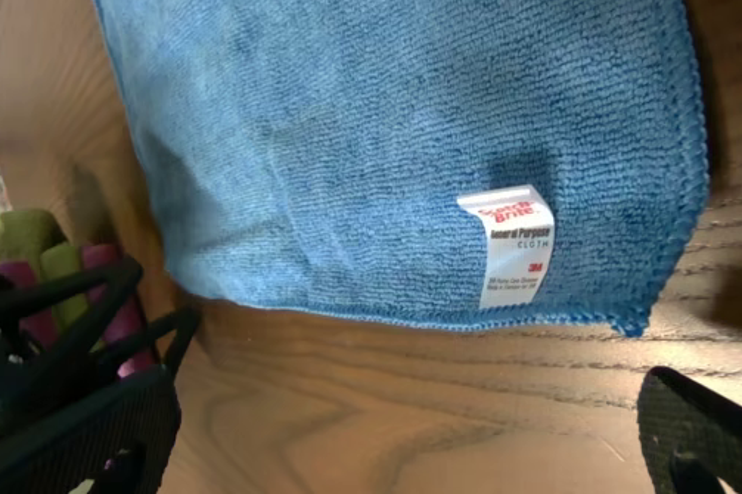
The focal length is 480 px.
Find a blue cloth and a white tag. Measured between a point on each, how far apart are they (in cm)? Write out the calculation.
Blue cloth: pixel (351, 90), depth ~ 15.9 cm
White tag: pixel (512, 211), depth ~ 12.0 cm
Offset in the image plane ~ 6.1 cm
Depth offset = 15.9 - 12.0 = 3.9 cm
Straight-line distance = sqrt(offset in the image plane**2 + depth offset**2) = sqrt(6.1**2 + 3.9**2) = 7.2 cm
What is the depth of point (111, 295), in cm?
23.5
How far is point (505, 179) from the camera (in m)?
0.13
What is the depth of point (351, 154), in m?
0.17
